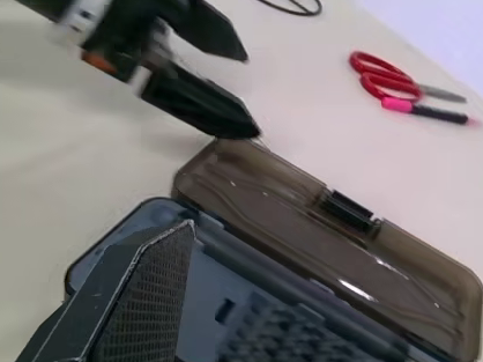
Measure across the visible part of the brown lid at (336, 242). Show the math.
Physical span: about 21.0 cm
Edges: (195, 157), (479, 329)
Apparent span = sqrt((479 - 195)^2 + (329 - 157)^2) = 332 px
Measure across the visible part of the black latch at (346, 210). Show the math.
Physical span: about 3.8 cm
Edges: (325, 198), (373, 226)
Apparent span = sqrt((373 - 325)^2 + (226 - 198)^2) = 56 px
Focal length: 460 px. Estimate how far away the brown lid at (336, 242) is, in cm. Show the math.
Distance = focal length * physical span / apparent span = 460 * 21.0 / 332 = 29.1 cm
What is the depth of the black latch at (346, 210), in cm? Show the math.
Distance = focal length * physical span / apparent span = 460 * 3.8 / 56 = 31.2 cm
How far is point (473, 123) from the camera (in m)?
0.558
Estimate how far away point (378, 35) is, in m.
0.649
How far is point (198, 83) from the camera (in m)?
0.247
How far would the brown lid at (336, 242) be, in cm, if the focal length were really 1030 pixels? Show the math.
Distance = focal length * physical span / apparent span = 1030 * 21.0 / 332 = 65.2 cm
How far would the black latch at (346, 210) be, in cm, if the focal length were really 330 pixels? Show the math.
Distance = focal length * physical span / apparent span = 330 * 3.8 / 56 = 22.4 cm
